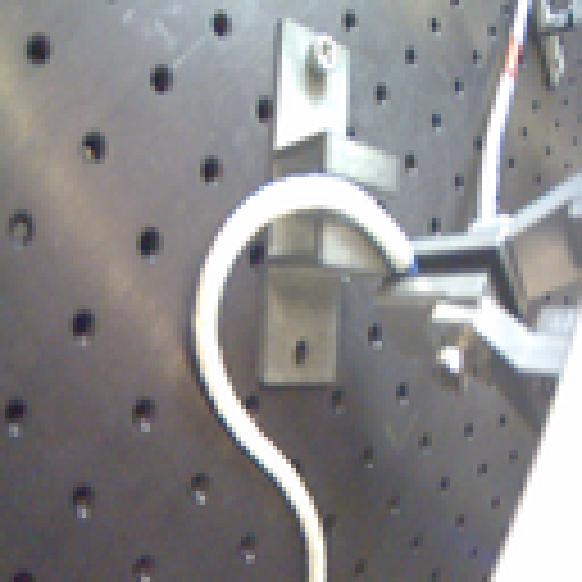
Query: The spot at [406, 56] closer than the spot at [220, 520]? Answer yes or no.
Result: no
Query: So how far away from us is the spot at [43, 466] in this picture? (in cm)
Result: around 10.7 cm
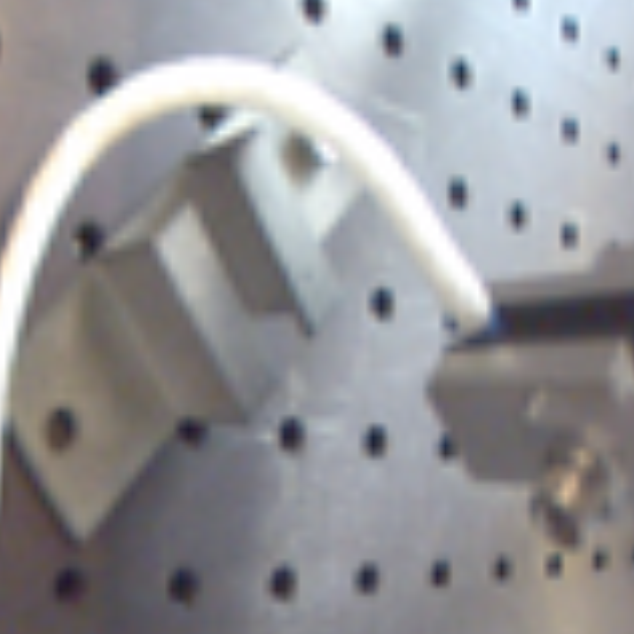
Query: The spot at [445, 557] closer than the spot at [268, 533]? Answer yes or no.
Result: no
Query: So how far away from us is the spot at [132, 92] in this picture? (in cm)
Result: around 14.1 cm
